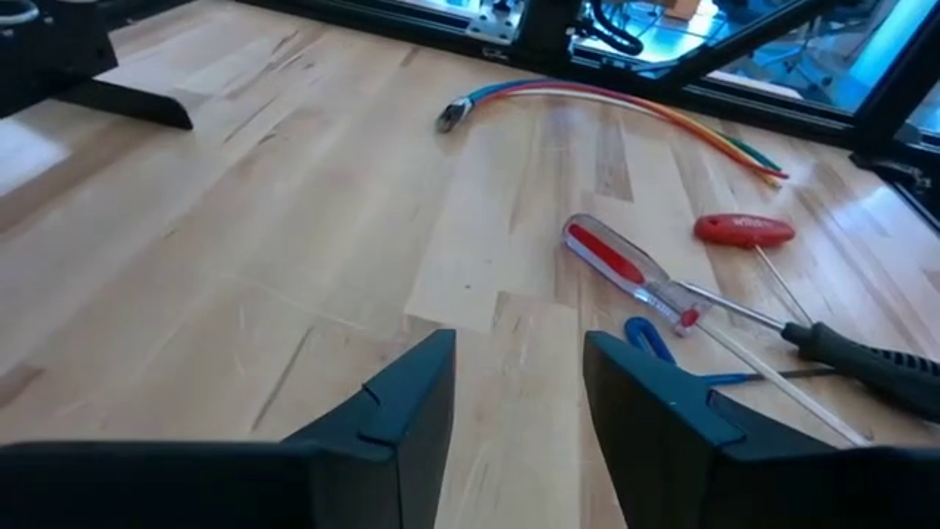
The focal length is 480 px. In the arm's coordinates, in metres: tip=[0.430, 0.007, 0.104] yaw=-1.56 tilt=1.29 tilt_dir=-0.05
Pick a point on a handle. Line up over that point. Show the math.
Handle: at (899, 375)
Going straight down, the gripper lands: below the picture
Offset right in the picture ≈ 0.226 m
Offset up in the picture ≈ 0.087 m
Picture right, in the arm's axes = (cos(yaw), sin(yaw)) = (cos(-1.56), sin(-1.56)) = (0.011, -1.000)
Picture up, in the arm's axes = (-sin(yaw), cos(yaw)) = (1.000, 0.011)
Move = offset right × picture right + offset up × picture up = 0.226 × (0.011, -1.000) + 0.087 × (1.000, 0.011) = (0.089, -0.225) m
Goal = tip + move = (0.430, 0.007) + (0.089, -0.225) = (0.519, -0.218) m
Length of the move = √(0.089² + (-0.225)²) = 0.242 m
Lined up to begin with (within 0.02 m)? 0.242 ≥ 0.02, so no
